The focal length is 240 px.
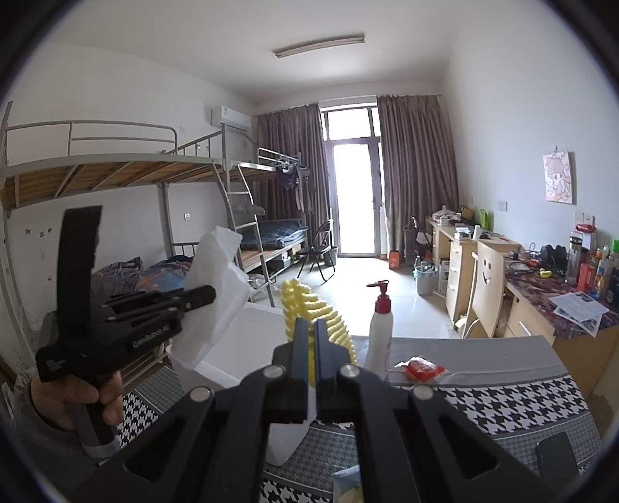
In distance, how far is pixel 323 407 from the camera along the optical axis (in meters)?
0.067

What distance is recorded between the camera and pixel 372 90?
3.034 m

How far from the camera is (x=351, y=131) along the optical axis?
11.671ft

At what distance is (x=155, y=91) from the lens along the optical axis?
6.039ft

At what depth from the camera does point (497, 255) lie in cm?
81.5

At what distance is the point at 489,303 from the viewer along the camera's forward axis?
0.914 m

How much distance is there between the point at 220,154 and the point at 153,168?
1.804 metres

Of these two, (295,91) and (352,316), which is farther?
(295,91)

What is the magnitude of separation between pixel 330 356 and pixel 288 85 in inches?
171.09

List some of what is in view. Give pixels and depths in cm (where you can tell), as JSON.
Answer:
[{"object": "clear bag", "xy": [348, 484]}, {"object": "houndstooth tablecloth", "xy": [515, 402]}, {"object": "yellow foam net", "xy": [329, 310]}, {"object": "pump bottle", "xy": [381, 325], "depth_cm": 36.6}, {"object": "white foam box", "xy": [248, 341], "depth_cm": 38.5}, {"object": "small red packet", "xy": [424, 368], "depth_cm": 38.0}]

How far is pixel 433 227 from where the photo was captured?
275.5cm

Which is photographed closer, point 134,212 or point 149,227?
point 134,212

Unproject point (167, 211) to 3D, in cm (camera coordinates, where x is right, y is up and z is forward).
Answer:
(-164.1, 60.6, 233.5)

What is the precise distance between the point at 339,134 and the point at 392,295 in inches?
111.84

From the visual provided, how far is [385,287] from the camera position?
364mm

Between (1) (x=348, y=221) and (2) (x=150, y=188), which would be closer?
(2) (x=150, y=188)

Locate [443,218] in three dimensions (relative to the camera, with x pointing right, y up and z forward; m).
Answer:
(1.565, 0.529, 2.425)

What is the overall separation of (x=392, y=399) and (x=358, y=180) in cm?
402.5
